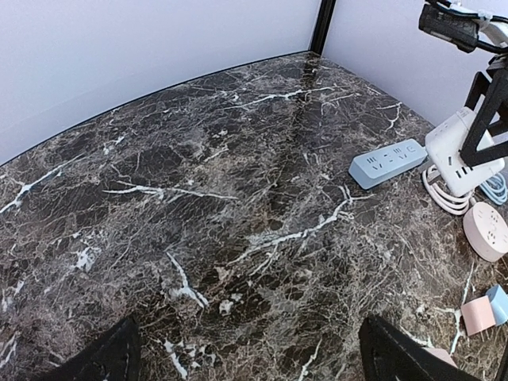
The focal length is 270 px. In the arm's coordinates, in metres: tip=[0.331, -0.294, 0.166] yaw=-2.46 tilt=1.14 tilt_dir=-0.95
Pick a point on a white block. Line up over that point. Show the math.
White block: pixel (456, 150)
Going straight down, the gripper lands at: (231, 366)
Error right in the picture ≈ 0.169 m
Error up in the picture ≈ 0.121 m
Picture right, in the arm's axes = (cos(yaw), sin(yaw)) = (cos(-2.46), sin(-2.46)) = (-0.777, -0.630)
Picture up, in the arm's axes = (-sin(yaw), cos(yaw)) = (0.630, -0.777)
Move = error right × picture right + error up × picture up = 0.169 × (-0.777, -0.630) + 0.121 × (0.630, -0.777) = (-0.055, -0.200) m
New position = tip + move = (0.331, -0.294) + (-0.055, -0.200) = (0.276, -0.494) m
Distance to move = √((-0.055)² + (-0.200)²) = 0.207 m
Lined up before moving (within 0.02 m)? 0.207 ≥ 0.02, so no
